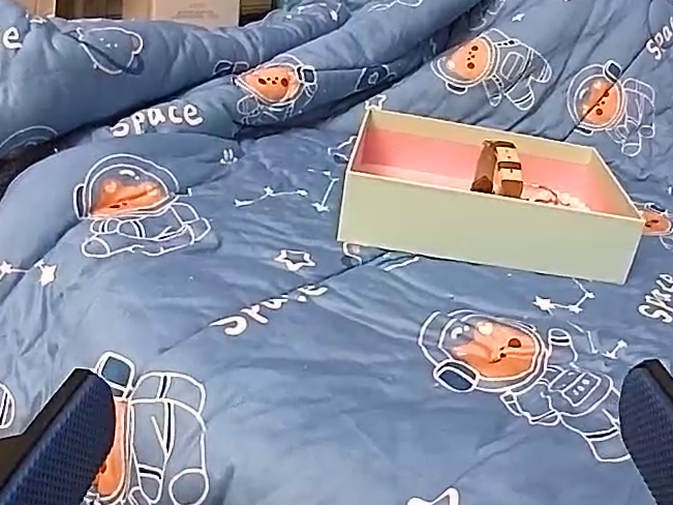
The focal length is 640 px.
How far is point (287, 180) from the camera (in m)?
0.469
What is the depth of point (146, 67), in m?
0.462
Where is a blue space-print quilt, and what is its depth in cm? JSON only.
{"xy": [384, 446], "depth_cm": 23.7}
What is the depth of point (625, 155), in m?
0.614
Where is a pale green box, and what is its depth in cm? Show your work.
Pixel: (407, 203)
Opposite edges: (346, 173), (640, 220)
Size in pixels = √((640 - 346)² + (220 - 173)²) = 298 px
Real size ≈ 19.4 cm
Depth = focal length × real size / size in pixels = 640 × 19.4 / 298 = 41.7 cm
